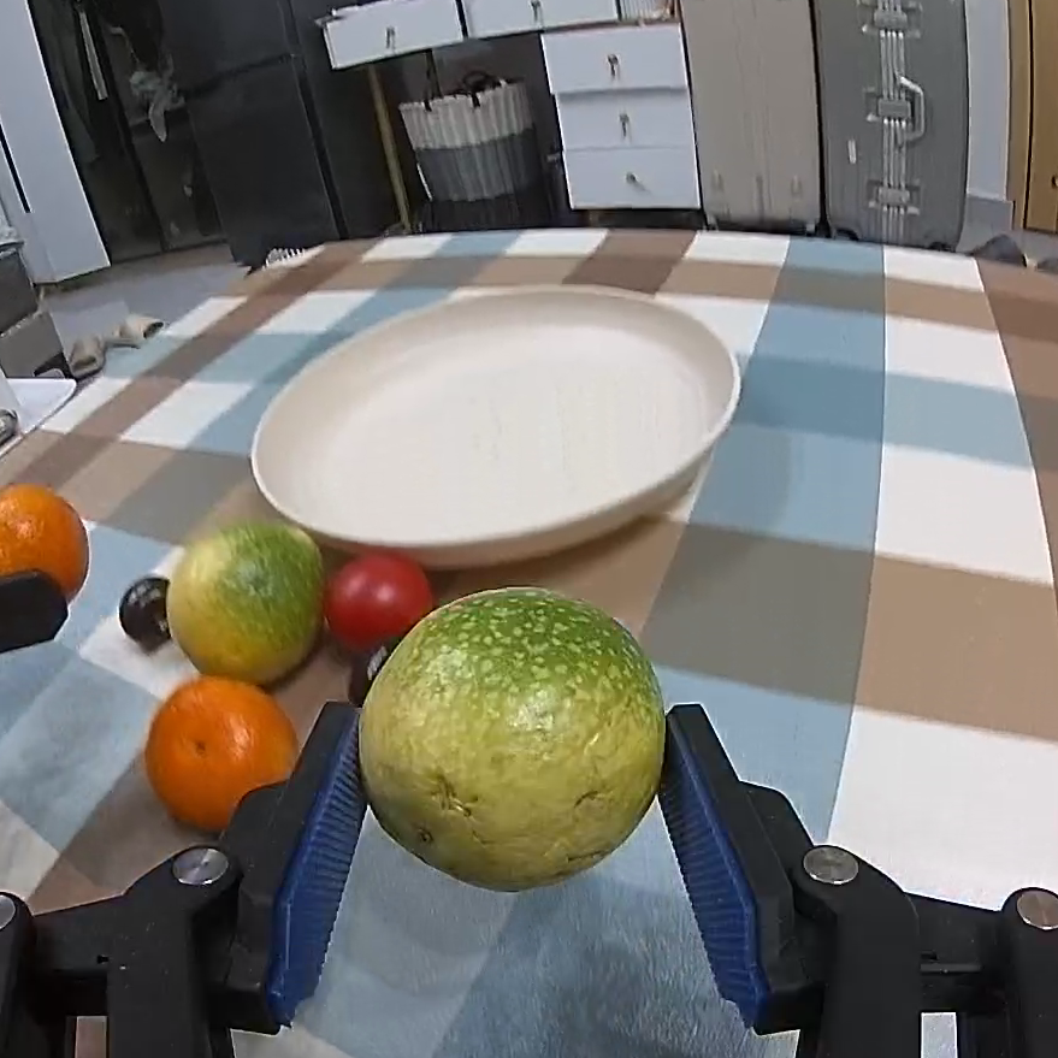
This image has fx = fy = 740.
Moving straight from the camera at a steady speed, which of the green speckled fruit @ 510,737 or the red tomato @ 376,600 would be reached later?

the red tomato

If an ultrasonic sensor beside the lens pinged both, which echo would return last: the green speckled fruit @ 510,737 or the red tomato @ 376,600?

the red tomato

